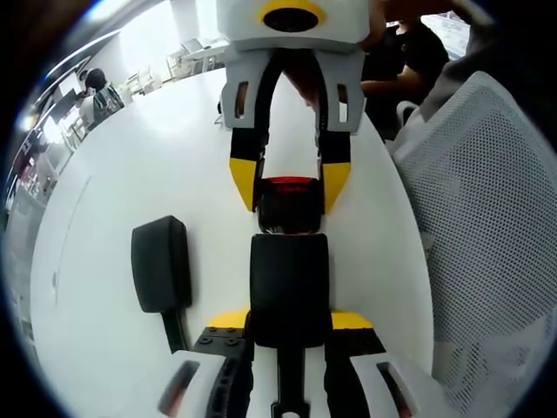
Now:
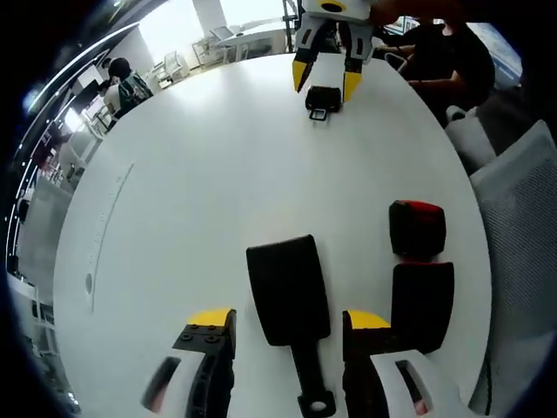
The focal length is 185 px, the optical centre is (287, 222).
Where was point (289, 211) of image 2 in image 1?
[181, 191]
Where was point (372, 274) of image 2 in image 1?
[245, 244]
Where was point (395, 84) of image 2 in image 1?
hidden
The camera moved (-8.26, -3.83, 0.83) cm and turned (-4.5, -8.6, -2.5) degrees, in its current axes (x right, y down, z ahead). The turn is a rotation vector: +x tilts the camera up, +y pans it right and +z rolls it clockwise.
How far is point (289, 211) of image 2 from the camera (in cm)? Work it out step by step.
In image 1: (181, 191)
Lens distortion: too large to triangulate
Depth ≈ 16.6 cm
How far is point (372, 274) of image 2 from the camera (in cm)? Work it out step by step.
In image 1: (245, 244)
Lens distortion: too large to triangulate
Depth ≈ 13.7 cm
